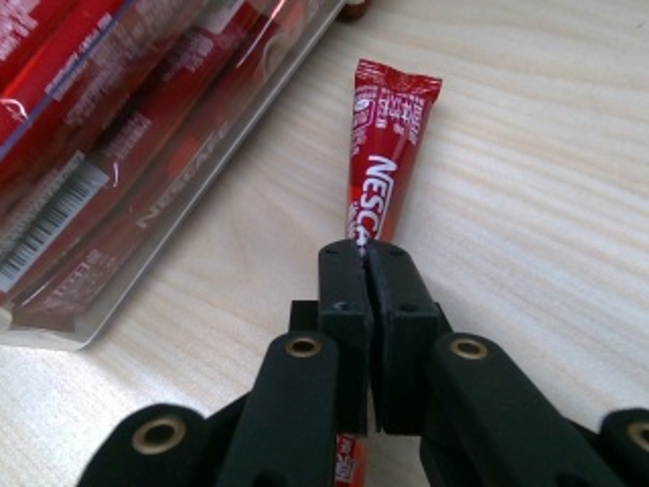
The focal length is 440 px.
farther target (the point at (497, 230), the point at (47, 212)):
the point at (497, 230)
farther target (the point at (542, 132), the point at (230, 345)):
the point at (542, 132)
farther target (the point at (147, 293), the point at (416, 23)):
the point at (416, 23)
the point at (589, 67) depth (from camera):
15.3 cm
